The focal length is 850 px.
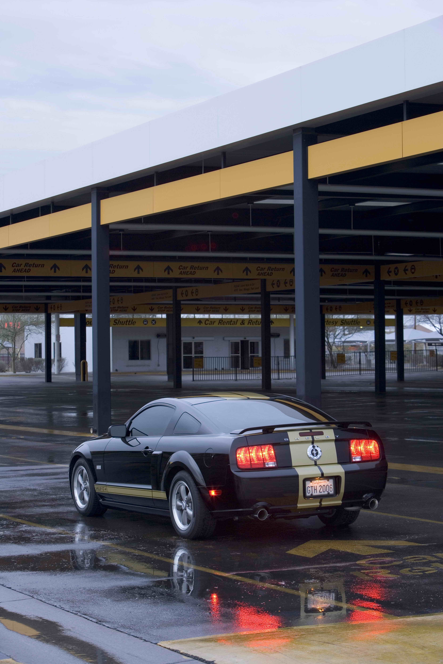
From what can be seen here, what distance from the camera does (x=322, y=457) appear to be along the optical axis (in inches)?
311

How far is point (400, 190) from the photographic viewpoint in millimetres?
16906

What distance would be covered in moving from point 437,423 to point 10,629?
16759 millimetres

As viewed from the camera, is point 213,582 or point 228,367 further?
point 228,367

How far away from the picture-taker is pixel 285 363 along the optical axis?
6719 centimetres

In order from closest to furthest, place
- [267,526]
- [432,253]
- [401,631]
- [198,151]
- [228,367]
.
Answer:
[401,631], [267,526], [198,151], [432,253], [228,367]

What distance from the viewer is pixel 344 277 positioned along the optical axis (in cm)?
3416

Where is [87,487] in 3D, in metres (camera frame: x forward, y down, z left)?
(9.69, 1.77, 1.53)

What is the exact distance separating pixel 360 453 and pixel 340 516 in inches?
31.1

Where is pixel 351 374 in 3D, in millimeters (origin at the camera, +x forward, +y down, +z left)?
(65312, 3249, -9973)

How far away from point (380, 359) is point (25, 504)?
91.5 feet

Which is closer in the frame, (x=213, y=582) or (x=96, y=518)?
(x=213, y=582)

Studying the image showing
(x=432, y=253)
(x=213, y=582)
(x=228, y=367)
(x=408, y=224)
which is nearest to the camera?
(x=213, y=582)

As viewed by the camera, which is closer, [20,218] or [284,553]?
[284,553]

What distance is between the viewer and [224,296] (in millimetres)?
54031

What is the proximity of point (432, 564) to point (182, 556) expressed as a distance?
82.5 inches

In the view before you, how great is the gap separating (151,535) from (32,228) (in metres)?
14.7

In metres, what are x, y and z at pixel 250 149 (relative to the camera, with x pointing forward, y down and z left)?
(17.41, -3.73, -0.59)

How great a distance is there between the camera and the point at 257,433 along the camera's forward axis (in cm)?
780

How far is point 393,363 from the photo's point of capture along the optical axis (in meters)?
73.0

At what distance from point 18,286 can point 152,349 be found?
28.3 metres

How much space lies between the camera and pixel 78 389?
42344 millimetres

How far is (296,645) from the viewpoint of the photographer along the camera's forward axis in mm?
4918
